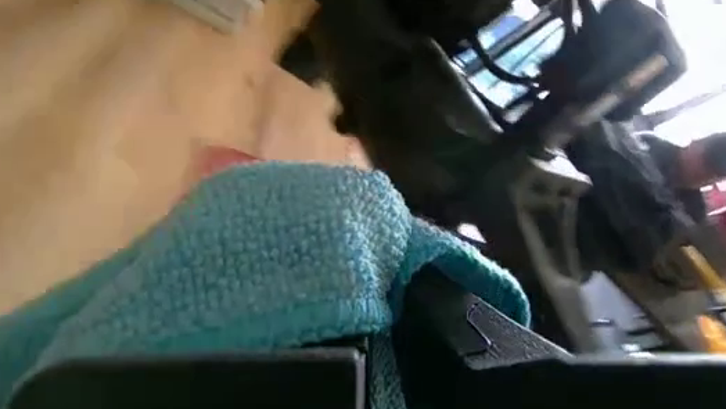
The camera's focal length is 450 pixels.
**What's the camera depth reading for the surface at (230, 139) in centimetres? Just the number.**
31.6

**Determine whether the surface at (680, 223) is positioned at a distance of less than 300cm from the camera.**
Yes

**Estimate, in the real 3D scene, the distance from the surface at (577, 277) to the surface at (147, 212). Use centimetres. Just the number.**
21.2

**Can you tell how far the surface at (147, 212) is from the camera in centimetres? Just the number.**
24.2

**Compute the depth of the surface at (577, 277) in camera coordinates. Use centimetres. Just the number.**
16.7

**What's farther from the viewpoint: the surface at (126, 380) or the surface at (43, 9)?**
surface at (43, 9)

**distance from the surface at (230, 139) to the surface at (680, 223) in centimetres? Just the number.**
123.0

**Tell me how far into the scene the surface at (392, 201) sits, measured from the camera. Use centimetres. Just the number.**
8.7

